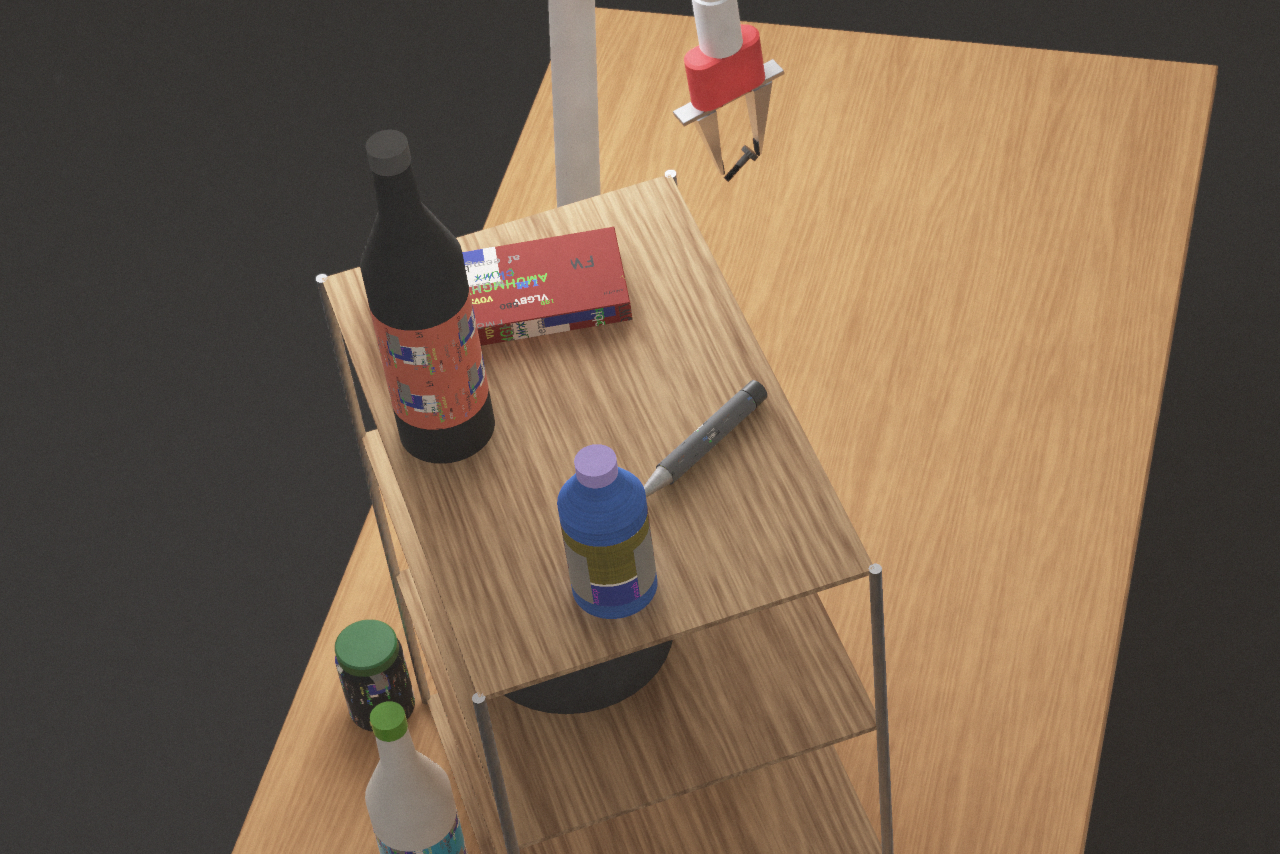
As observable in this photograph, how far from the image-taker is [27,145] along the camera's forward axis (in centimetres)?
457.6

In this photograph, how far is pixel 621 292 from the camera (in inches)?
88.55

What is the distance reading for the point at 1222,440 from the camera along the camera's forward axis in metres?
3.926

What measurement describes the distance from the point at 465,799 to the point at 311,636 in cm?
120.4

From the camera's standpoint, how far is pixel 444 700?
2.508 m

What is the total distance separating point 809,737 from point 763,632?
0.366 feet

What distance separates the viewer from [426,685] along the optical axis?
8.986 feet

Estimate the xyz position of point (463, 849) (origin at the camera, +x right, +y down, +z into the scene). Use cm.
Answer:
(-15.9, 38.1, 252.2)

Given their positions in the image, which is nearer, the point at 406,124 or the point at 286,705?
the point at 286,705

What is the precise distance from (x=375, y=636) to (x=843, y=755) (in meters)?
0.463

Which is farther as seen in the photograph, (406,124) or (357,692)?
(406,124)

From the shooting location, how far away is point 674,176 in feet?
7.758

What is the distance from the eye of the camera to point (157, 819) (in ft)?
12.008

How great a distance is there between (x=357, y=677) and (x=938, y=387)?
71.8cm

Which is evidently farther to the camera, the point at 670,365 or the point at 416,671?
the point at 416,671

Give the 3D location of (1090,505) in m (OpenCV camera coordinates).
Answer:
(0.459, 0.080, 2.850)

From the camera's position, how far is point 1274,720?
11.827 ft

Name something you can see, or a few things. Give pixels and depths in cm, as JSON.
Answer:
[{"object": "jar", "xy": [372, 670], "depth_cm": 266.5}]
